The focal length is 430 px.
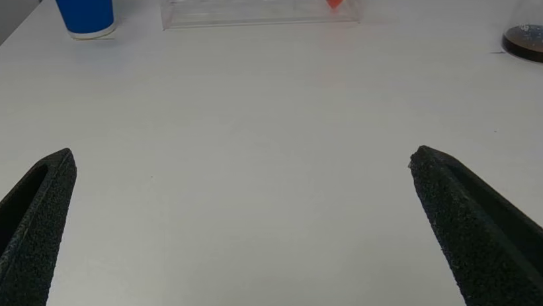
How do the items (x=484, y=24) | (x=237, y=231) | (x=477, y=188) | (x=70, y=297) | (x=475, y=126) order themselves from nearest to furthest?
1. (x=477, y=188)
2. (x=70, y=297)
3. (x=237, y=231)
4. (x=475, y=126)
5. (x=484, y=24)

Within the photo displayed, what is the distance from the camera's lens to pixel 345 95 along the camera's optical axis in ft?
1.318

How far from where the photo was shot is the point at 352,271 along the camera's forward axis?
0.826 feet

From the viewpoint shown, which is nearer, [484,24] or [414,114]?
[414,114]

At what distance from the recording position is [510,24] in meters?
0.473

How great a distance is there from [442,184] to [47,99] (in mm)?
388

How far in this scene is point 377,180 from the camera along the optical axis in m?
0.314

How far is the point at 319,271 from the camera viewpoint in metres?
0.251

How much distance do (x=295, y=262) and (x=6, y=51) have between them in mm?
438

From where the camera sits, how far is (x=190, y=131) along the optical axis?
1.160 ft

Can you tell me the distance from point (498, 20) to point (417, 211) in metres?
0.350

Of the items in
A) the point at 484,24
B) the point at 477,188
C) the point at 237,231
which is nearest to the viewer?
the point at 477,188

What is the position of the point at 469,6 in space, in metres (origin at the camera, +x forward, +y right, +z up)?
(0.568, 0.240, 0.179)

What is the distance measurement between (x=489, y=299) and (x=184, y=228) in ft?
0.683

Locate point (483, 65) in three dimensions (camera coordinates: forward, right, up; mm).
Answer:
(448, 203, 85)

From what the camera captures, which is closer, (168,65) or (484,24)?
(168,65)

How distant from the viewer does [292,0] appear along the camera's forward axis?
0.531m

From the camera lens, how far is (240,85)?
413 millimetres

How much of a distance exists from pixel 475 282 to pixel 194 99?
32.7cm

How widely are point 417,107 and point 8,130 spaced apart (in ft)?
1.175

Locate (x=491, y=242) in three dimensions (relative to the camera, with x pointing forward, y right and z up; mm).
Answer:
(91, 44, -18)

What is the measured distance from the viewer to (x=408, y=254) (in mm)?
262

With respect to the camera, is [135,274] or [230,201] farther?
[230,201]
